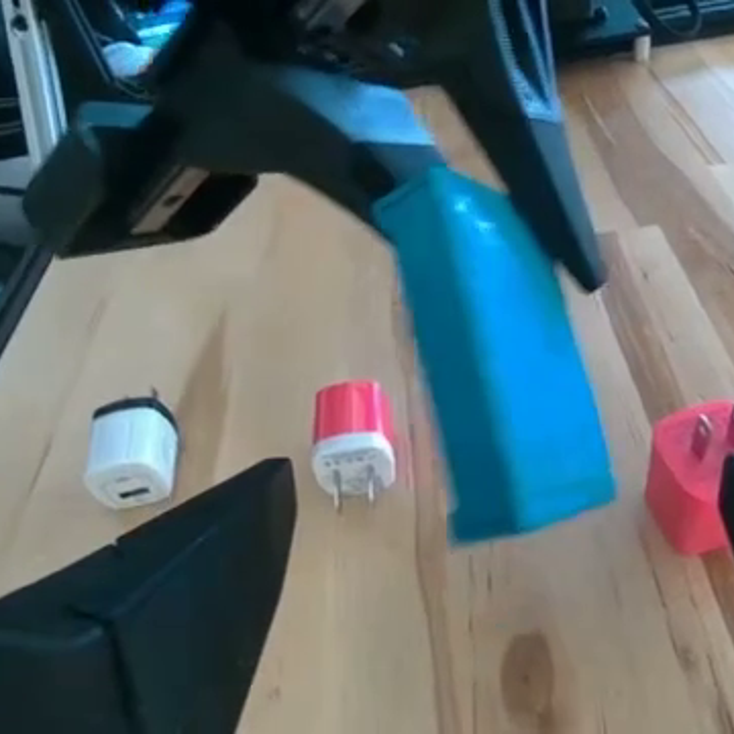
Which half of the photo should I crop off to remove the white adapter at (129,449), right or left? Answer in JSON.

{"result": "left"}

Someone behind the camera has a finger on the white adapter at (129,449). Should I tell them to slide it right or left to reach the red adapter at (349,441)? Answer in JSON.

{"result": "right"}

